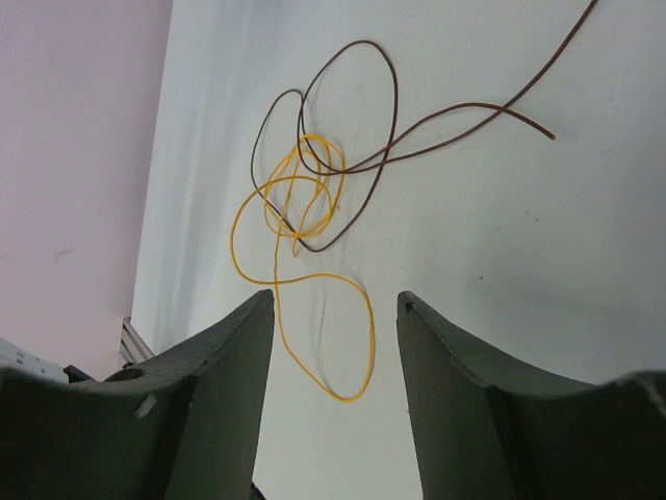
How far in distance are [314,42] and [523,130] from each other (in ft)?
0.722

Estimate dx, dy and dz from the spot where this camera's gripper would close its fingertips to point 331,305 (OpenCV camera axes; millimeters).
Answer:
(-3, 21, 142)

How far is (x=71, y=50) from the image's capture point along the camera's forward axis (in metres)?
0.686

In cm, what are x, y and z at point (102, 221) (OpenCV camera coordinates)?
(-43.7, -5.8, 75.0)

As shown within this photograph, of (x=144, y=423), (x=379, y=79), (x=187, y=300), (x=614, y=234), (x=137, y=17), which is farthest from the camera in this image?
(x=137, y=17)

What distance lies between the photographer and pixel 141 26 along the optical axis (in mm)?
743

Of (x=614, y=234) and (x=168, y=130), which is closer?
(x=614, y=234)

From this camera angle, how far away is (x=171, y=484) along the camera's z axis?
65 mm

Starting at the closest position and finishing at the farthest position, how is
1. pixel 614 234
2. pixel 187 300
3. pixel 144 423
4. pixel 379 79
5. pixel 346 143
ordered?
pixel 144 423
pixel 614 234
pixel 379 79
pixel 346 143
pixel 187 300

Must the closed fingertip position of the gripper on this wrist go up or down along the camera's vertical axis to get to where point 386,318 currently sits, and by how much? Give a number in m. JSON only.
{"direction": "down", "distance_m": 0.023}

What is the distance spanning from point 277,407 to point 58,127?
0.654 m

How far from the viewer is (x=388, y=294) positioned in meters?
0.249

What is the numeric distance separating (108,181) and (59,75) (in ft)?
0.614

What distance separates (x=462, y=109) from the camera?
219 mm

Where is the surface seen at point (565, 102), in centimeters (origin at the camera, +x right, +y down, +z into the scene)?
(10.0, -6.6, 17.7)

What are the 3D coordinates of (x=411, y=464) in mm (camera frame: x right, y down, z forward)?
(41, 117, 223)

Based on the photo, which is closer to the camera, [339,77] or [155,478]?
[155,478]

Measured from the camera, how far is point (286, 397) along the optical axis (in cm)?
32.5

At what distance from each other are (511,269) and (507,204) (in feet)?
0.102

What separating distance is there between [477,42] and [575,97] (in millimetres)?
68

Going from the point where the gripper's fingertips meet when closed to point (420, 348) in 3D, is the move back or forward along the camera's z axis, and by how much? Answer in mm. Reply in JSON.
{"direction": "back", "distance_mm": 45}

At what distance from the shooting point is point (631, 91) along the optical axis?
15.8 cm

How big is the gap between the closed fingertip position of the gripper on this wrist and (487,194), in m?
0.103

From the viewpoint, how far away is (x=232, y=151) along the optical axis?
0.454 metres

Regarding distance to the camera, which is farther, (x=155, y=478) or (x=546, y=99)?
(x=546, y=99)

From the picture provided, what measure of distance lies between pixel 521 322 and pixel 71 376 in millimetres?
473

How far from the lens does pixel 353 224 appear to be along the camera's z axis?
28.1 cm
